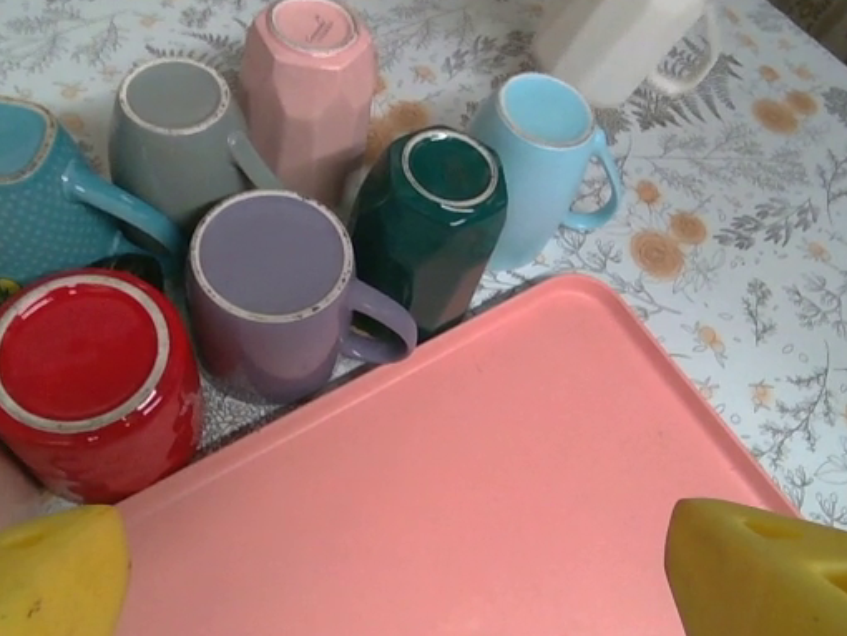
Nudging the mug at (625, 42) sideways with fingers on its left side in the camera's view: toward the gripper or away from the gripper?
A) away from the gripper
B) toward the gripper

A

If something struck the mug at (625, 42) on its right as seen in the photo, would the mug at (625, 42) move toward the edge or the middle of the frame?
A) the middle
B) the edge

A

